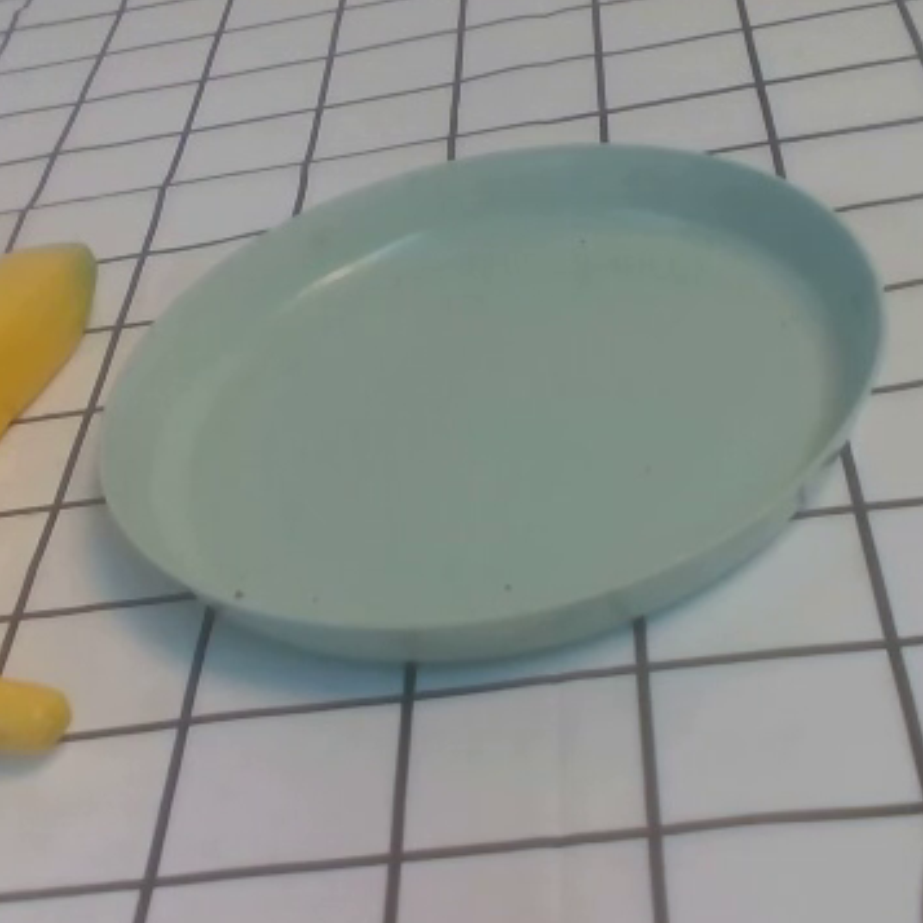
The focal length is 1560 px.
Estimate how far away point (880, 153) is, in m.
0.466
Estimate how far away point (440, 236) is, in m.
0.471
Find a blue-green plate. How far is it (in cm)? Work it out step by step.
Position in the image: (495, 412)
Edges: (107, 502), (883, 308)
Size in the image = sqrt((883 - 107)^2 + (502 - 308)^2) = 800 px
Actual size: about 19.5 cm
Distance from the camera = focal length * actual size / size in the image = 1560 * 19.5 / 800 = 38.0 cm
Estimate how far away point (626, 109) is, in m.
0.522
